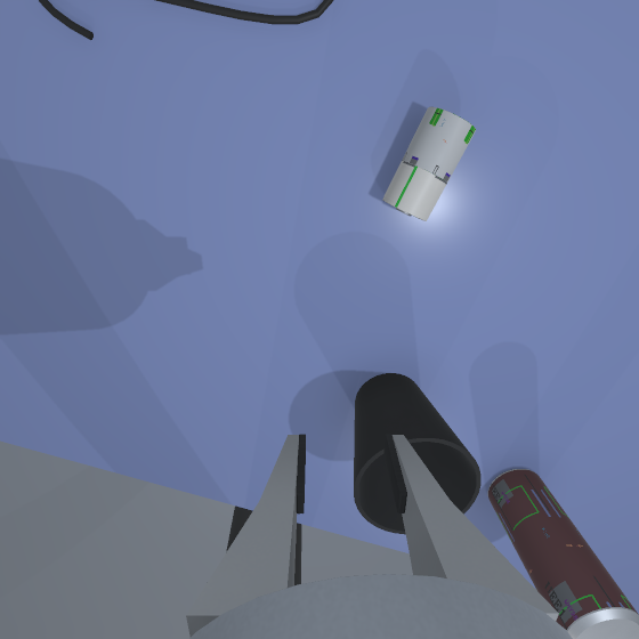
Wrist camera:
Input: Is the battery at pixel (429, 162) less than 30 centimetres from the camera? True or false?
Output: true
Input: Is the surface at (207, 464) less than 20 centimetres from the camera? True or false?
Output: false
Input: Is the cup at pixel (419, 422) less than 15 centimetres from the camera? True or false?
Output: false
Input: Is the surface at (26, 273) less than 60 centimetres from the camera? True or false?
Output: true
